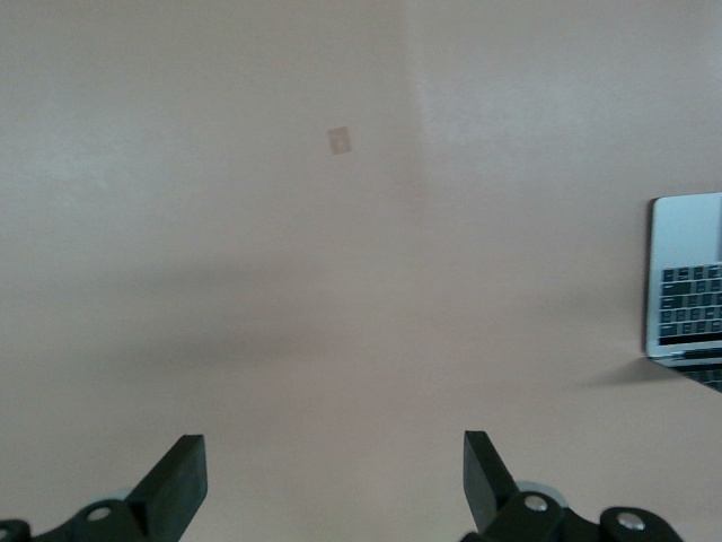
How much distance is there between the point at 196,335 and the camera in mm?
568

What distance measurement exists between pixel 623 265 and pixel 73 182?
2.279ft

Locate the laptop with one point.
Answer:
(688, 288)

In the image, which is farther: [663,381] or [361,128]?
[663,381]

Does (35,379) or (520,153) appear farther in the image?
(35,379)

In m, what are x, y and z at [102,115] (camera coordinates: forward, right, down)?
(0.514, -0.311, -0.190)

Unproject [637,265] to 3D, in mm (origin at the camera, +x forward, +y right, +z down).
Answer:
(557, 351, -13)

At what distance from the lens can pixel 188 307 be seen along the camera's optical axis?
0.561 m

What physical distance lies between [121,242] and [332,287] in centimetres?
27.0

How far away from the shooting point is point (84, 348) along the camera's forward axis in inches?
22.44

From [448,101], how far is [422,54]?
0.197 feet

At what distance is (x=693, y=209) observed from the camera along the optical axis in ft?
1.765

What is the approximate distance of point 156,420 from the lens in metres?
0.591

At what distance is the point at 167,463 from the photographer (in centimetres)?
12.7

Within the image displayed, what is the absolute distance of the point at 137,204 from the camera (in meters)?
0.535

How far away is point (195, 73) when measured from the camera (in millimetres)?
506

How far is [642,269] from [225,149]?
0.545 m

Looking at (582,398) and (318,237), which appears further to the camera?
(582,398)
